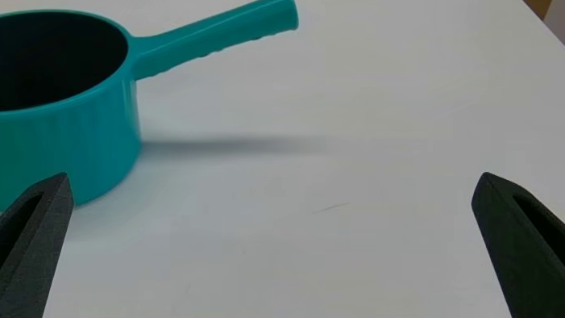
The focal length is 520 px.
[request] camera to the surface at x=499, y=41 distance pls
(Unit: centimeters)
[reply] 47.8 cm.
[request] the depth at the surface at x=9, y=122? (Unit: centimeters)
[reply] 22.1 cm.
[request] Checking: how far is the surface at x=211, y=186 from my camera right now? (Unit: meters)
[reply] 0.308 m.
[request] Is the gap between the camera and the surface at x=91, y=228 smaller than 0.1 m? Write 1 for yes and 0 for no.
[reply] 0
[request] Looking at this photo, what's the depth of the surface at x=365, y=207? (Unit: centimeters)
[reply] 30.7 cm.
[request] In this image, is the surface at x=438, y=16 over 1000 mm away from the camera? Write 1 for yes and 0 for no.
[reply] 0
